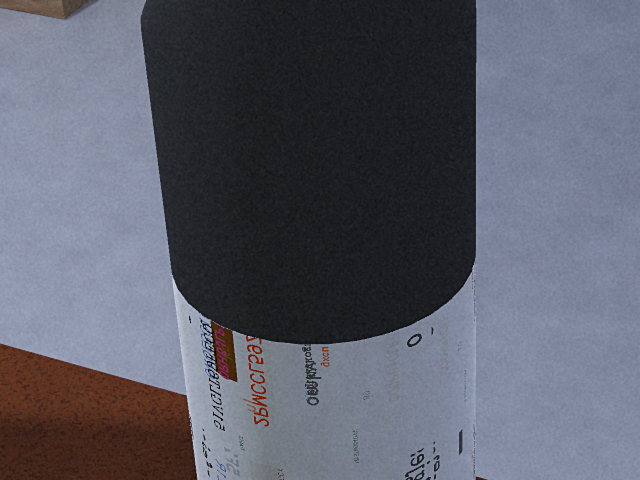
Between the point at (170, 331) and the point at (205, 422), the one that lies farther from the camera is the point at (170, 331).
From the point at (259, 479) to the point at (170, 331) it is 1279 millimetres.
The camera is separated from the point at (593, 231) by 1857 millimetres.
Of the point at (315, 63) and the point at (259, 479), the one in front from the camera's view is the point at (315, 63).
